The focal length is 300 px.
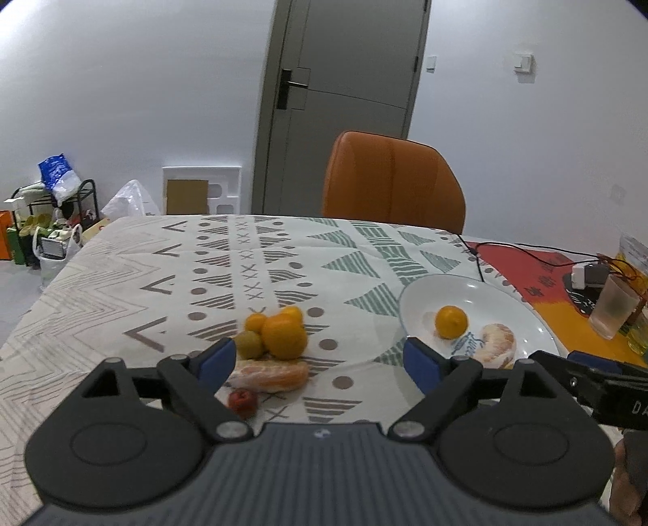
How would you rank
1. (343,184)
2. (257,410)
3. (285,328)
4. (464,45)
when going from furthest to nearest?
(464,45) > (343,184) > (285,328) > (257,410)

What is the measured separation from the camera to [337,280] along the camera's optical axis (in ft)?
1.266

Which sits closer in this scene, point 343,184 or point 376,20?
point 343,184

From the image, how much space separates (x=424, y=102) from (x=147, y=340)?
5.875 ft

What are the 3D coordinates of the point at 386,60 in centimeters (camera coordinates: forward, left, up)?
(141.7, -38.1, 122.0)

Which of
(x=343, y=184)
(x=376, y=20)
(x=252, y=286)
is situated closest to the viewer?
(x=252, y=286)

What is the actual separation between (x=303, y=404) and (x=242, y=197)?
1.613 meters

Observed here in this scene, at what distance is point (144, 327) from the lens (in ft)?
0.838

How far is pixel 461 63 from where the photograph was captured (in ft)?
3.672

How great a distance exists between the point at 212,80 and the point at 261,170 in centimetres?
60.5

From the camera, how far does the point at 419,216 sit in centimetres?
87.7

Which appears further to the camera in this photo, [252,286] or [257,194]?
[257,194]

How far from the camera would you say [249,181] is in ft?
5.390

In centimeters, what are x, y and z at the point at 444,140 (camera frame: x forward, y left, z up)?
(135.9, -63.3, 67.0)

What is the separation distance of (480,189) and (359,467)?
136.0 cm

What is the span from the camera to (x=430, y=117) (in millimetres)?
1449

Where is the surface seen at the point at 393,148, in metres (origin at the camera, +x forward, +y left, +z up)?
(0.832, -0.213, 0.363)

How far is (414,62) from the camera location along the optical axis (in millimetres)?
1441

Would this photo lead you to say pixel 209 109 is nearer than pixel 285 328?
No

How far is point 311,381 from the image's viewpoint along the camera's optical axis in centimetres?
24.8

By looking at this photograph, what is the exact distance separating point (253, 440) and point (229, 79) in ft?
5.621

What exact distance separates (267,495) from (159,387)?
61 millimetres

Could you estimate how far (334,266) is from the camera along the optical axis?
0.416 meters
